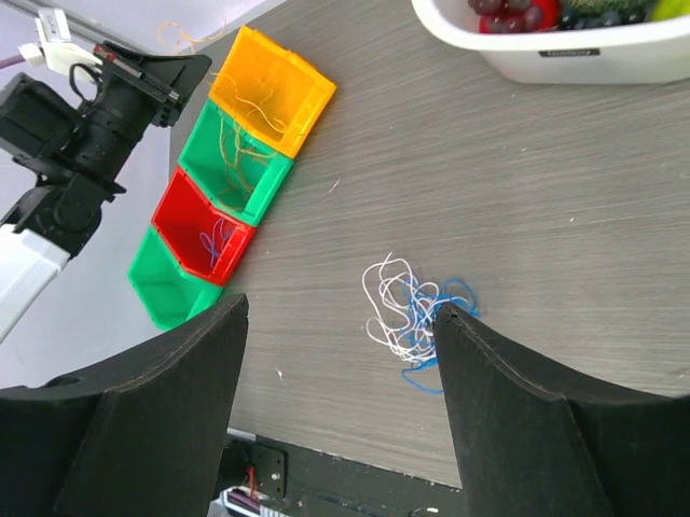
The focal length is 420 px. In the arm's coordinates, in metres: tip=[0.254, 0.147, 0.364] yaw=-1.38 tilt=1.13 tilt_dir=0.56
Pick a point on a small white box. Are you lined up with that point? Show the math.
Small white box: at (643, 53)
Where the gripper would land, going straight down: (551, 311)
Error right in the picture ≈ 0.093 m
Error up in the picture ≈ 0.196 m
Picture right, in the arm's axes = (cos(yaw), sin(yaw)) = (cos(-1.38), sin(-1.38)) = (0.190, -0.982)
Picture up, in the arm's axes = (-sin(yaw), cos(yaw)) = (0.982, 0.190)
Move = error right × picture right + error up × picture up = 0.093 × (0.190, -0.982) + 0.196 × (0.982, 0.190) = (0.210, -0.054) m
Target = tip + move = (0.254, 0.147) + (0.210, -0.054) = (0.464, 0.093) m
Length of the move = √(0.210² + (-0.054)²) = 0.217 m
Lined up (within 0.02 m)? 0.217 ≥ 0.02, so no
